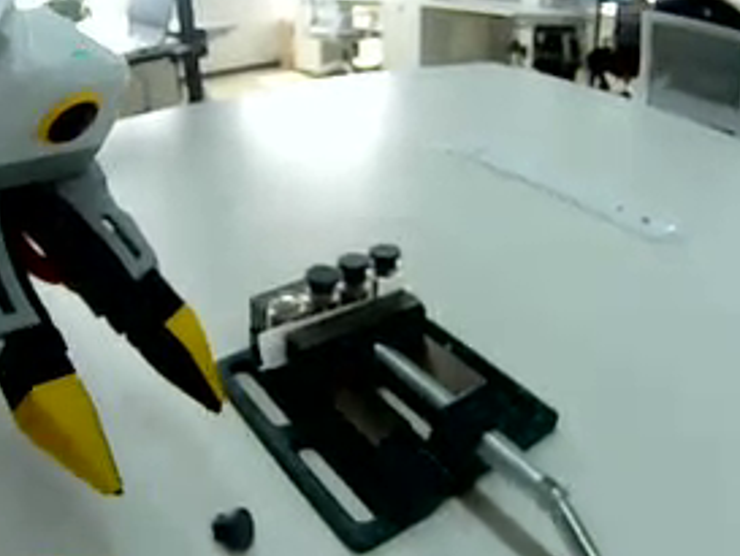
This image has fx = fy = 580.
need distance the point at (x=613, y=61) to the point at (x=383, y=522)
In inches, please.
roughly 159.3 inches
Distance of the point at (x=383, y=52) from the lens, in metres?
Estimated at 4.033 metres.
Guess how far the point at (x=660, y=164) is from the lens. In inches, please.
Approximately 28.5 inches.
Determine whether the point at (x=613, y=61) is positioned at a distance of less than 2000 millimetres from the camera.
No.
